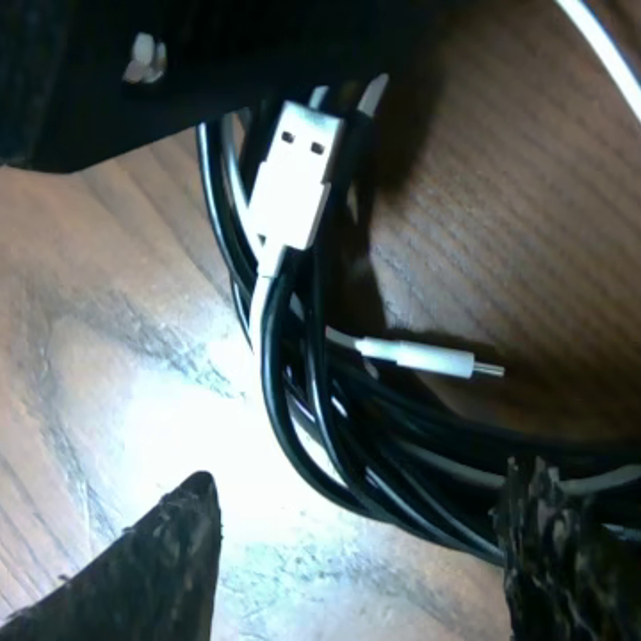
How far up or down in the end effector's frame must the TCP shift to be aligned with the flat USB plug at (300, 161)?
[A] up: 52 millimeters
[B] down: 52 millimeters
A
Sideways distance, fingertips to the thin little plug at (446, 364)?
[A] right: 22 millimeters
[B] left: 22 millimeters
A
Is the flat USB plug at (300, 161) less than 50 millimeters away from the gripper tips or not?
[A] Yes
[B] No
B
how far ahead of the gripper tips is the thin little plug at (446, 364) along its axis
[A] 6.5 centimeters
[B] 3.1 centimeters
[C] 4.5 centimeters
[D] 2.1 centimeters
C
